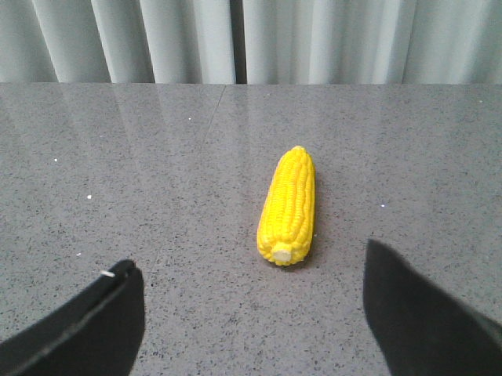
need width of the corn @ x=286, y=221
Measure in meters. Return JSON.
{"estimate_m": 0.047}
